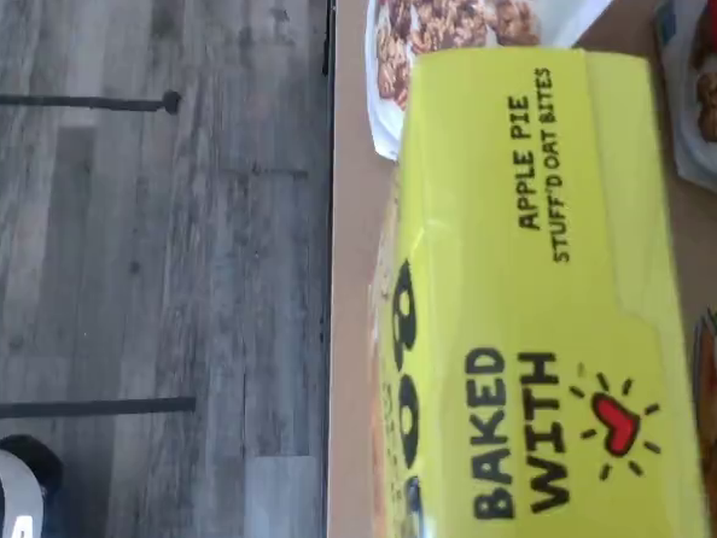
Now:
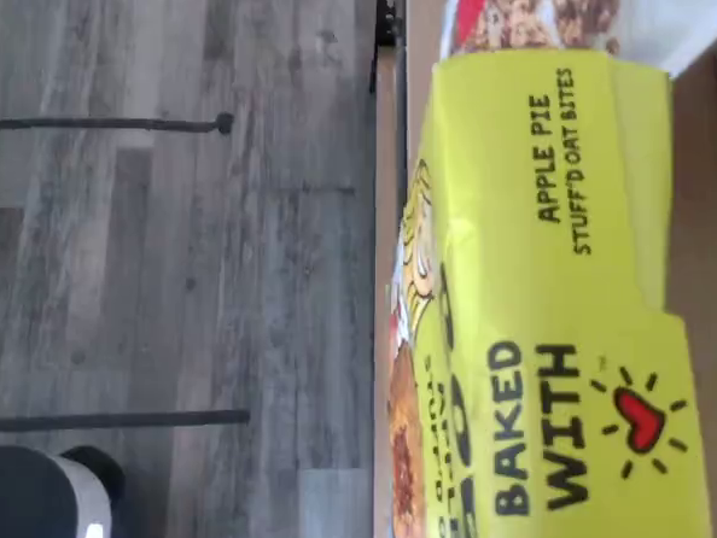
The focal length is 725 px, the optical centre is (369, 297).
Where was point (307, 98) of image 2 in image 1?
[258, 78]
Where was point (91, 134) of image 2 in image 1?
[32, 112]
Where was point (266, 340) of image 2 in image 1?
[213, 326]
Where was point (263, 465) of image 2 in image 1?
[209, 453]
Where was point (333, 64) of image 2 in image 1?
[285, 44]
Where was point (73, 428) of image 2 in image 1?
[9, 417]
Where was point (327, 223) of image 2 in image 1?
[278, 207]
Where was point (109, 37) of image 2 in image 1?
[52, 12]
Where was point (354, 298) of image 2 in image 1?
[305, 283]
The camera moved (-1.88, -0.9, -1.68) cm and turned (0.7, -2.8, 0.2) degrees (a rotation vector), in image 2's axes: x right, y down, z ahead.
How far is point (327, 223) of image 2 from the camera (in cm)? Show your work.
Same point in image 1: (278, 207)
Lens distortion: small
Without the rotation = (278, 207) rotated by (-0.7, 2.8, -0.2) degrees = (314, 217)
Parallax in x = 314 − 327 = -13 px
Pixels from centre = 314 − 369 = -55 px
Depth = (focal length × move right − pixels from centre × move ahead) / parallax = (725 × (-1.88) − (-55) × (-1.68)) / (-13) = (-1363 − 92.4) / (-13) = -1455.4 / (-13) = 112.0 cm
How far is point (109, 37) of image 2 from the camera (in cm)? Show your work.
Same point in image 1: (52, 12)
Lens distortion: small
Without the rotation = (52, 12) rotated by (-0.7, 2.8, -0.2) degrees = (94, 29)
Parallax in x = 94 − 109 = -15 px
Pixels from centre = 94 − 369 = -275 px
Depth = (focal length × move right − pixels from centre × move ahead) / parallax = (725 × (-1.88) − (-275) × (-1.68)) / (-15) = (-1363 − 462) / (-15) = -1825 / (-15) = 121.7 cm
